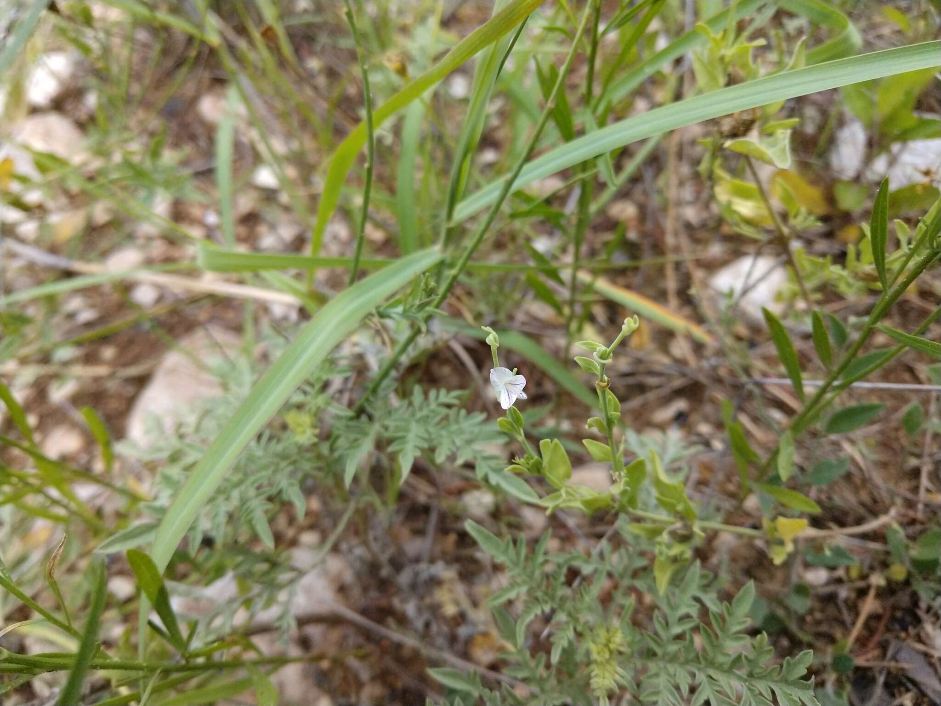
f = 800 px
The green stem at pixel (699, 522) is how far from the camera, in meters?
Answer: Estimated at 0.276 meters.
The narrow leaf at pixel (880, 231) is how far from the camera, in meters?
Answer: Estimated at 0.232 meters.
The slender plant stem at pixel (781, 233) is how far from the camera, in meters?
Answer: Estimated at 0.298 meters.
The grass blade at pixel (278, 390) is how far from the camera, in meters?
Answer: Estimated at 0.252 meters.
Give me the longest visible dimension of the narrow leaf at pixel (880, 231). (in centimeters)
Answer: Roughly 3.2 centimeters at its longest.
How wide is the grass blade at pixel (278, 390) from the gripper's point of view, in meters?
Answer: 0.009 meters or so.
